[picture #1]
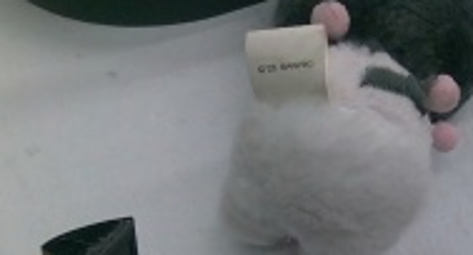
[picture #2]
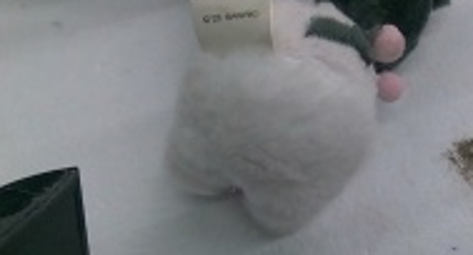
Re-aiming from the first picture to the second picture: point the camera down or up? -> down
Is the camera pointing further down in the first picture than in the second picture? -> no
